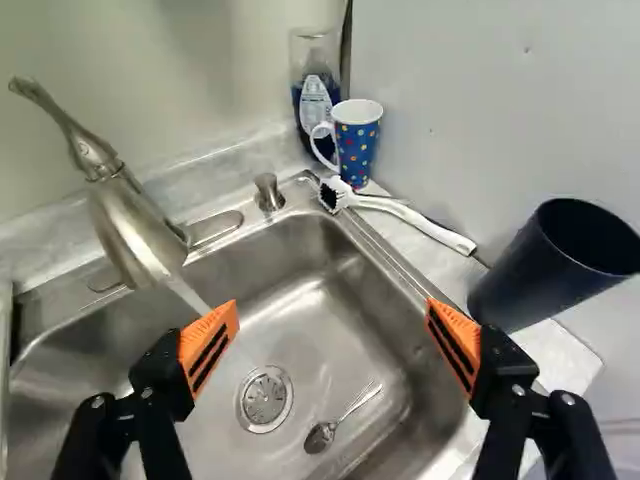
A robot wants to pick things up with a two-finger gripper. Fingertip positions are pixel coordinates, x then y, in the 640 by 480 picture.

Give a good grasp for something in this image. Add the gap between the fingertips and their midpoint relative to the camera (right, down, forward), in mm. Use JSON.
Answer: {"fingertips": [[253, 188], [286, 192]], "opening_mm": 67, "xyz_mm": [-116, -115, 465]}

